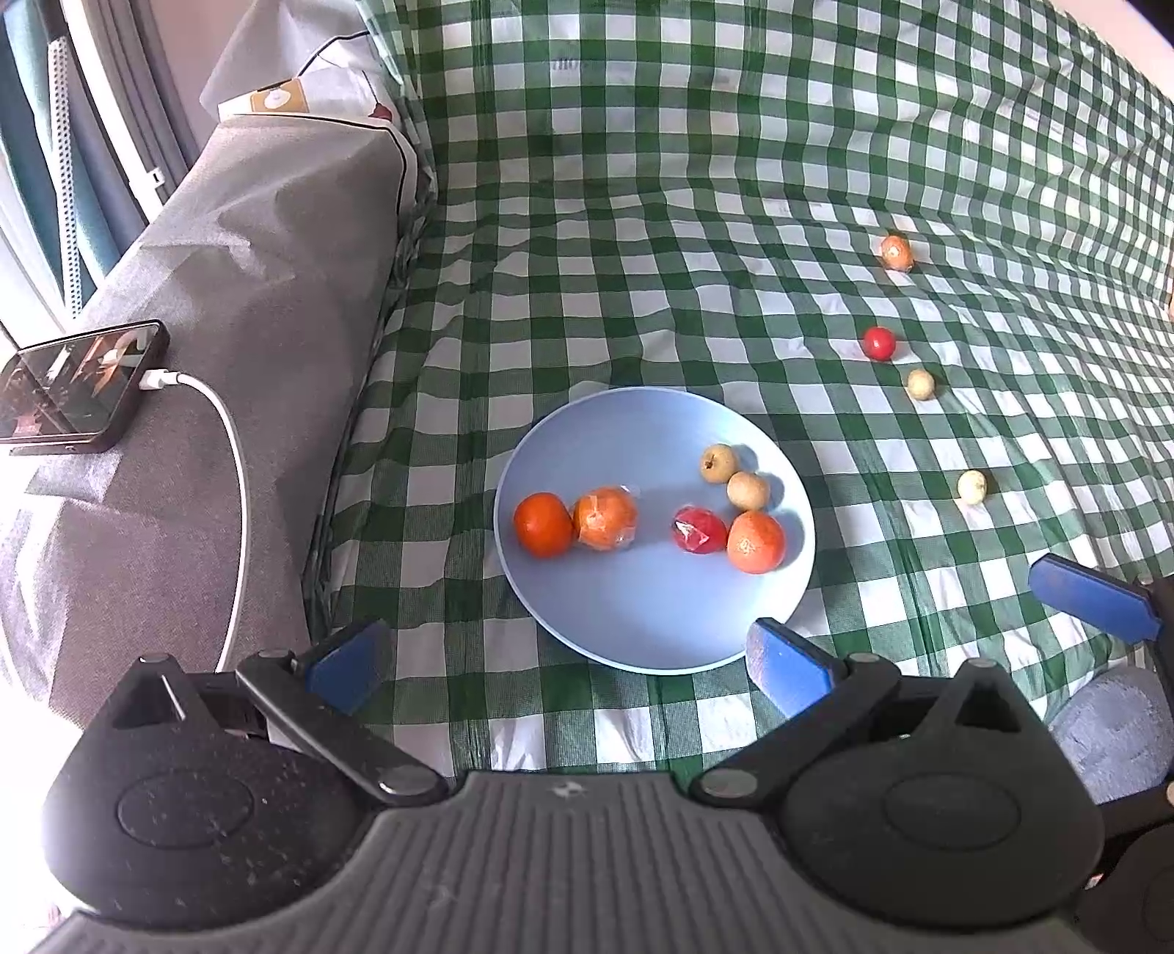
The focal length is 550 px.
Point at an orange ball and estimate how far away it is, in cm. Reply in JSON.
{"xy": [756, 544], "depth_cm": 30.4}
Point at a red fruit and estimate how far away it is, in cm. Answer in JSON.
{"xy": [698, 531], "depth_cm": 31.2}
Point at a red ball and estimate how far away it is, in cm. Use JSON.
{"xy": [878, 343], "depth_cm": 41.9}
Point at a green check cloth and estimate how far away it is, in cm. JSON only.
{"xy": [666, 194], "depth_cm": 54.0}
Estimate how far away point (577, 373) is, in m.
0.410
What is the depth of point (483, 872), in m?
0.044
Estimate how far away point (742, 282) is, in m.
0.471
